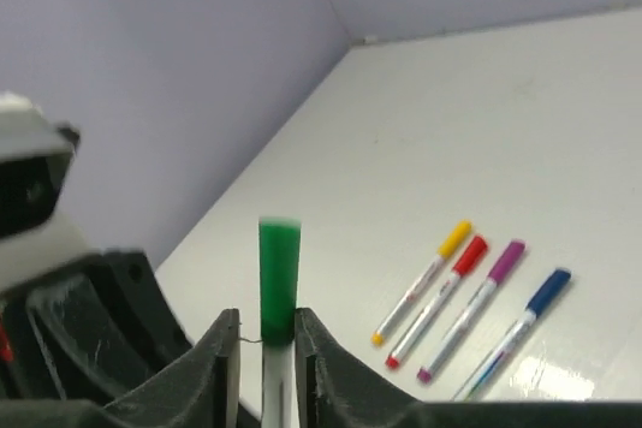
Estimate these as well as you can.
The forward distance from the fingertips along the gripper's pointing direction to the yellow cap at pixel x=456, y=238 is 20.8 cm.
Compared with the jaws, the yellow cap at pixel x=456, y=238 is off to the right.
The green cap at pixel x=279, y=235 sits 2.7 cm from the gripper's fingertips.
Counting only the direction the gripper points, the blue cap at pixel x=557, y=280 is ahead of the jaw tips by 12.9 cm.
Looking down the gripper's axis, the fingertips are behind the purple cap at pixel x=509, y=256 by 16.6 cm.
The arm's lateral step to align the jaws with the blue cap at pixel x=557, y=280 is 21.4 cm to the right.
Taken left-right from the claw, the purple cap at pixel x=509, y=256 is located 19.7 cm to the right.
